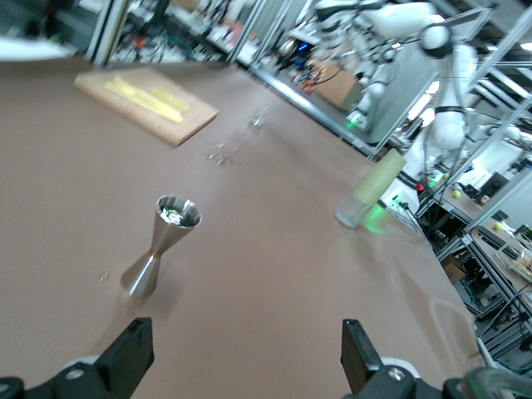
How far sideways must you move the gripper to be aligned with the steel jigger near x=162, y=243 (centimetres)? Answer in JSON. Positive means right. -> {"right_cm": -9.9}
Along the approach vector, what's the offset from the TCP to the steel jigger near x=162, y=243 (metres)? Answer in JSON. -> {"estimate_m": 0.168}
